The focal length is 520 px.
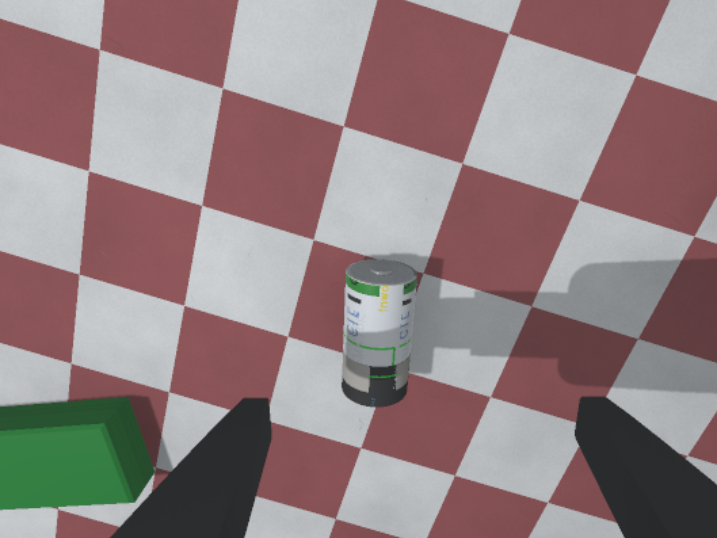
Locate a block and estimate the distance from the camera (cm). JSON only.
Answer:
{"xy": [46, 456], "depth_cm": 22.7}

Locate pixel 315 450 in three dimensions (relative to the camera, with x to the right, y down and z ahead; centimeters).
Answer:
(-1.9, 8.2, 23.9)

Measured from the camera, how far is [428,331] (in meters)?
0.21

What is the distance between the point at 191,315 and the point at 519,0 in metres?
0.17

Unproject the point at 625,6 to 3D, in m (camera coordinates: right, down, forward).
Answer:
(0.085, -0.083, 0.163)

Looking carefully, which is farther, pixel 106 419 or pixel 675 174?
pixel 106 419

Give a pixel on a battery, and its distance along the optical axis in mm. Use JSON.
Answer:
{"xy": [377, 331], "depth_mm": 184}

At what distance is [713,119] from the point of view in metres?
0.17

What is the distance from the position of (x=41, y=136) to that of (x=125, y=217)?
0.134 ft

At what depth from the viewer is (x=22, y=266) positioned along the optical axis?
0.724 ft

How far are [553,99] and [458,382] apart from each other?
116 millimetres

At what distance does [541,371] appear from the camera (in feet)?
0.70

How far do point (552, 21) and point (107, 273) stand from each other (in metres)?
0.19

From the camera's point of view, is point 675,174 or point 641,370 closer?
point 675,174

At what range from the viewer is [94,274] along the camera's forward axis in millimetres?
218

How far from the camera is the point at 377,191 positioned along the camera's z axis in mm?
193

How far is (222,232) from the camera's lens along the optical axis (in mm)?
206

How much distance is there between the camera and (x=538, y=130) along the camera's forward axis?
0.587 feet
